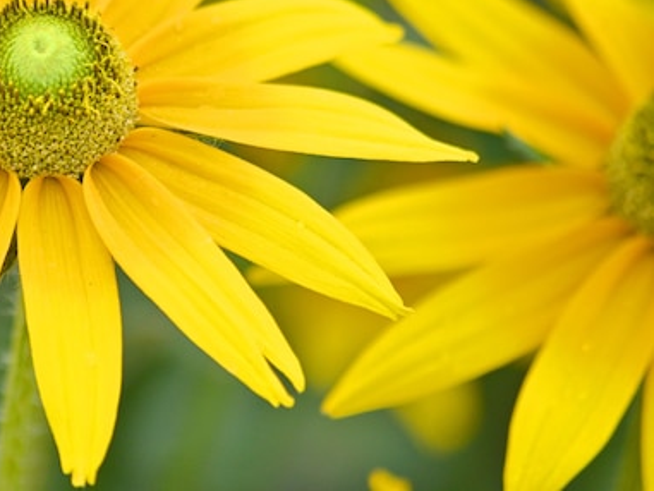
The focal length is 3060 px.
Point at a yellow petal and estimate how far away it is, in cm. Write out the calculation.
Position in the image: (287, 121)
Edge pixels: (139, 96), (476, 158)
Apparent span = √((476 − 139)² + (158 − 96)²) = 343 px
True span ≈ 4.2 cm
Distance = focal length × true span / apparent span = 3060 × 4.2 / 343 = 37.5 cm
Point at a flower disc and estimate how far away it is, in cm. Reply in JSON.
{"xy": [45, 90], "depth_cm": 36.7}
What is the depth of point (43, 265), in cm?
35.9
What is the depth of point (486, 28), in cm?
43.5
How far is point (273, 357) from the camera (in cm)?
35.1
